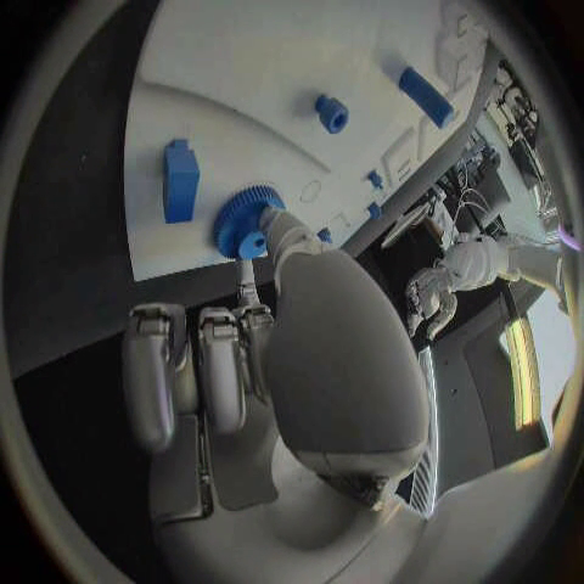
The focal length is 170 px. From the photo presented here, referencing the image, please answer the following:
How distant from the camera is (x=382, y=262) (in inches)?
94.47

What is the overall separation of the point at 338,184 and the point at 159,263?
0.181 metres

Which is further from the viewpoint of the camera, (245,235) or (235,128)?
(245,235)

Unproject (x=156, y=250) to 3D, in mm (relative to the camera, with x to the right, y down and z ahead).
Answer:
(-94, -24, 93)

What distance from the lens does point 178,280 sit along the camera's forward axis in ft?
0.463

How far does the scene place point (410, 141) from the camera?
133mm

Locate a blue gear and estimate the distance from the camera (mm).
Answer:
[248,222], 109 mm

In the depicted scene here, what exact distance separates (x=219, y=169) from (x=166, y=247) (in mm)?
61

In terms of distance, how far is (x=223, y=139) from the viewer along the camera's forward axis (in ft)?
0.217

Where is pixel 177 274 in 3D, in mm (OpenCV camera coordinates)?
(-105, -13, 134)

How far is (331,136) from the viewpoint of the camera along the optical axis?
8.6cm

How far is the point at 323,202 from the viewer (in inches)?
6.79

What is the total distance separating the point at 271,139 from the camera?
81 millimetres

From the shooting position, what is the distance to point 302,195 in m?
0.144

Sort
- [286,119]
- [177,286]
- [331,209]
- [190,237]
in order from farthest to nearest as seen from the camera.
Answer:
[331,209] > [177,286] > [190,237] > [286,119]

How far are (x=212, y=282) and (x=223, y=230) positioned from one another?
9.6 centimetres

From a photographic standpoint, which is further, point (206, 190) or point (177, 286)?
point (177, 286)

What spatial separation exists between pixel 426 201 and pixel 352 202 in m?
1.523
